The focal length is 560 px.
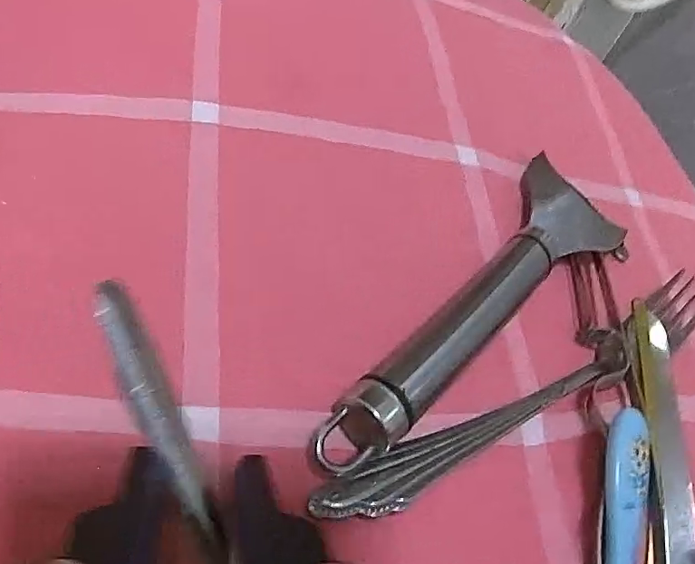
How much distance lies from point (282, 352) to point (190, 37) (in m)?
0.127

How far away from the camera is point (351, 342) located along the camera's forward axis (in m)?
0.155

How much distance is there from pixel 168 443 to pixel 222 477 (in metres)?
0.016

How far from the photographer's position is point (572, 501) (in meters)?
0.153

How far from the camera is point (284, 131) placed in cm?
18.7

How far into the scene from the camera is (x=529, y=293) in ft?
0.587

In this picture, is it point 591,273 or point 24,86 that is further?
point 591,273

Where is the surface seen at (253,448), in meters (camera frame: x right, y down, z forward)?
(-0.022, 0.040, 0.129)

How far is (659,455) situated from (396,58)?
0.595 feet

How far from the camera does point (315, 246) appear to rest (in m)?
0.168

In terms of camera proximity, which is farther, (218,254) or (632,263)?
(632,263)

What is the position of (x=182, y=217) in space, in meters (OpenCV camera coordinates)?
(-0.047, -0.019, 0.156)

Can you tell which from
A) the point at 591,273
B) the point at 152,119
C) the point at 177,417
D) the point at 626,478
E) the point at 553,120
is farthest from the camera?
the point at 553,120

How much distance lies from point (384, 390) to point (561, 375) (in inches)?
3.01

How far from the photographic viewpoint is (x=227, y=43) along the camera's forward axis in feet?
0.643

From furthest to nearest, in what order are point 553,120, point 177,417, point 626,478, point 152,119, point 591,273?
point 553,120 → point 591,273 → point 152,119 → point 626,478 → point 177,417

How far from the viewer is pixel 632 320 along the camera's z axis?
7.36 inches

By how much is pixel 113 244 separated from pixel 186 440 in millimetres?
60

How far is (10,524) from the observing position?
0.097 m

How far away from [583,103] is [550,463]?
0.632ft

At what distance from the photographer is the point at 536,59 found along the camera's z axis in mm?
269

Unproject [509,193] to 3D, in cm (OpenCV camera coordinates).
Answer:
(6.6, -3.5, 21.5)

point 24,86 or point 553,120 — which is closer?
point 24,86
